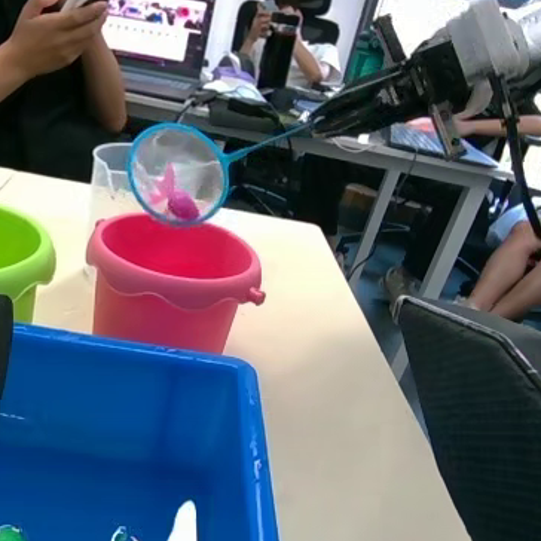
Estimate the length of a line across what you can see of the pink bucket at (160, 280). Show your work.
True span ≈ 10.8 cm
Opposite edges: (97, 270), (263, 297)
Span in pixels = √((263 − 97)² + (297 − 270)²) = 168 px
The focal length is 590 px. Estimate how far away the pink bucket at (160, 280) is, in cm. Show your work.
Distance = focal length × true span ÷ span in pixels = 590 × 10.8 ÷ 168 = 37.9 cm
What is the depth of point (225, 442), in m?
0.288
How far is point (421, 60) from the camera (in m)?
0.427
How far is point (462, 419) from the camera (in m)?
0.079
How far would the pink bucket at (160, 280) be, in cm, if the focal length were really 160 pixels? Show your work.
Distance = focal length × true span ÷ span in pixels = 160 × 10.8 ÷ 168 = 10.3 cm
